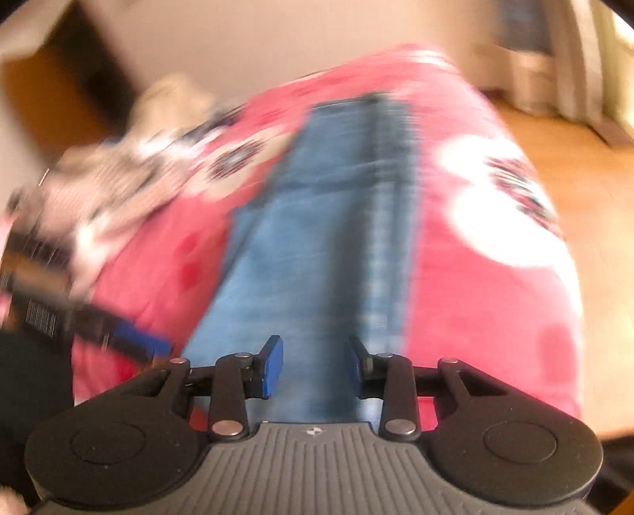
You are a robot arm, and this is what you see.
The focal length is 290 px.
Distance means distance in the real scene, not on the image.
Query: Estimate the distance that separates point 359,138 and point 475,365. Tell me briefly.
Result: That's roughly 29.4 centimetres.
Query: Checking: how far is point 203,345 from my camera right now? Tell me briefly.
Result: Close to 24.1 centimetres.
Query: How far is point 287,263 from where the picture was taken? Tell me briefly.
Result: Point 287,263 sits about 26.8 centimetres away.
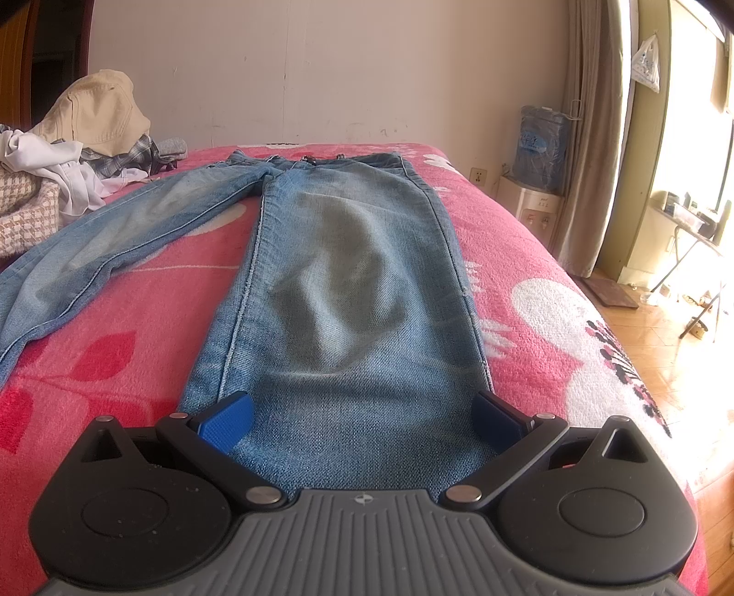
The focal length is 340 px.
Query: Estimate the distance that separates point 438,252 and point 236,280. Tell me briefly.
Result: That's roughly 16.1 centimetres.
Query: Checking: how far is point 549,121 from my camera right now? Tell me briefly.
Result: Close to 112.2 centimetres.
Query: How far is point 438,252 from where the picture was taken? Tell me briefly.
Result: Point 438,252 sits about 27.6 centimetres away.
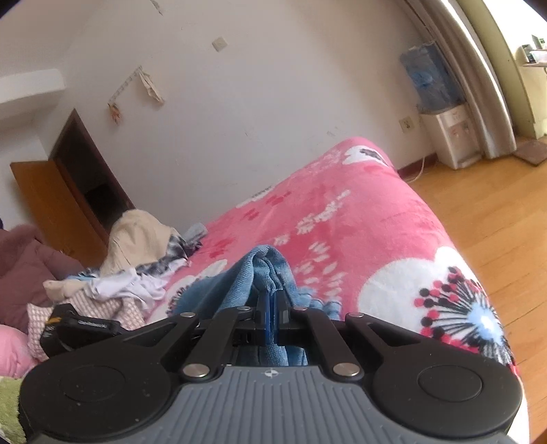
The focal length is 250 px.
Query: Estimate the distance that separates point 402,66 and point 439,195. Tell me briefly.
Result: That's roughly 80.1 centimetres.
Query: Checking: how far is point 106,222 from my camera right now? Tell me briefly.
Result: Close to 222.0 centimetres.
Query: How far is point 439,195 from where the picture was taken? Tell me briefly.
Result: Point 439,195 sits about 112.3 centimetres away.
